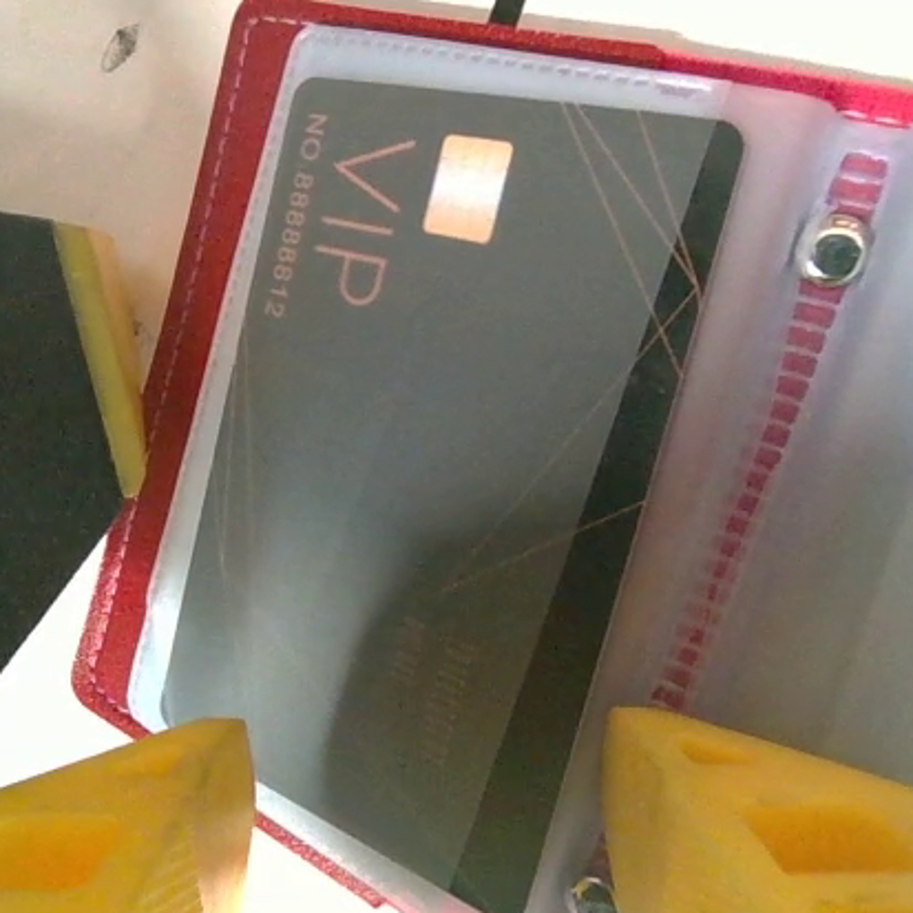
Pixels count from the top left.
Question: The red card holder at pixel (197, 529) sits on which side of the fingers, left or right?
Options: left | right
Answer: left

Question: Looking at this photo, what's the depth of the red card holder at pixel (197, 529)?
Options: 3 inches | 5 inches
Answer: 5 inches

